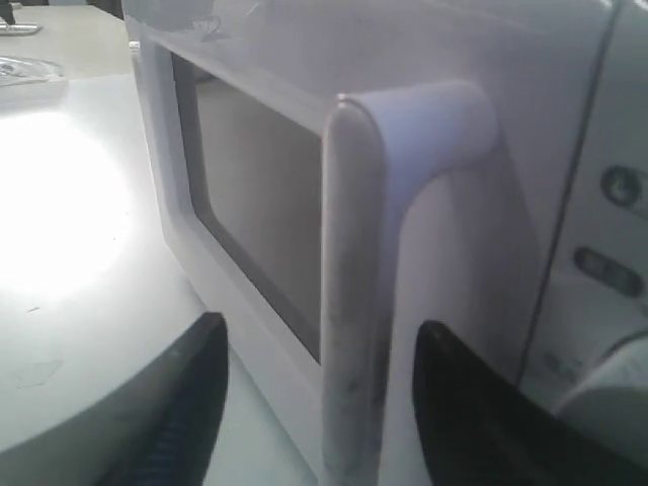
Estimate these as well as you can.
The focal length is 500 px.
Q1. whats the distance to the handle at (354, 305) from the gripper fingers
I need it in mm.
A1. 19 millimeters, roughly.

